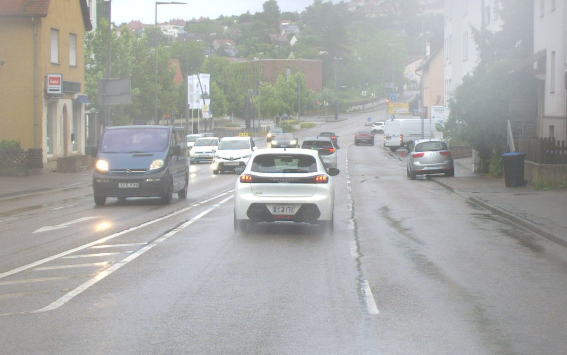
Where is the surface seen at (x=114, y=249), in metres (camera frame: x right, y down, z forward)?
(-2.45, 1.04, 19.71)

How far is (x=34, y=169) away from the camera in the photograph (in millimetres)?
52674

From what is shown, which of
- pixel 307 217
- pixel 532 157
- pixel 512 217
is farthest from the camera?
pixel 532 157

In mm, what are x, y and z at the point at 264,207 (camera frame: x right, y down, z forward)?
(-314, 479, 21870)

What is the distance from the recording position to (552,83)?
4905 cm

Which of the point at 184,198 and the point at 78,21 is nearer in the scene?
the point at 184,198

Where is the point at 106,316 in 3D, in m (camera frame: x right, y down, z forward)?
(-1.60, 1.24, 12.28)

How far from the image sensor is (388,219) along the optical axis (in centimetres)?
2828

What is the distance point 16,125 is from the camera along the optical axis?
54811 mm

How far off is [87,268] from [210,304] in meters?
3.97

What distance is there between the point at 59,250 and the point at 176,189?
13.4m

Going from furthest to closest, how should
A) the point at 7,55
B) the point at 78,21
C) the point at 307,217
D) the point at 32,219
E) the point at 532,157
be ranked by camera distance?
1. the point at 78,21
2. the point at 7,55
3. the point at 532,157
4. the point at 32,219
5. the point at 307,217

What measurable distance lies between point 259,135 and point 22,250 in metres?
42.3

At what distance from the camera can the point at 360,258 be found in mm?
18703

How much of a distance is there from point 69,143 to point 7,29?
5817 mm

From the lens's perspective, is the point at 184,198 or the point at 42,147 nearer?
the point at 184,198

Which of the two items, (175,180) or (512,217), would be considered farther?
(175,180)

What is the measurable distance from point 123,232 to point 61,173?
106 feet

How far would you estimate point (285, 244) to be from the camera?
2130cm

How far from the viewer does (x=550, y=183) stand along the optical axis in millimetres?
41059

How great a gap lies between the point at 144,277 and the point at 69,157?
4252 centimetres

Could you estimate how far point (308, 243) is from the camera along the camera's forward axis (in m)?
21.8

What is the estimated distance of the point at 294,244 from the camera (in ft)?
70.7
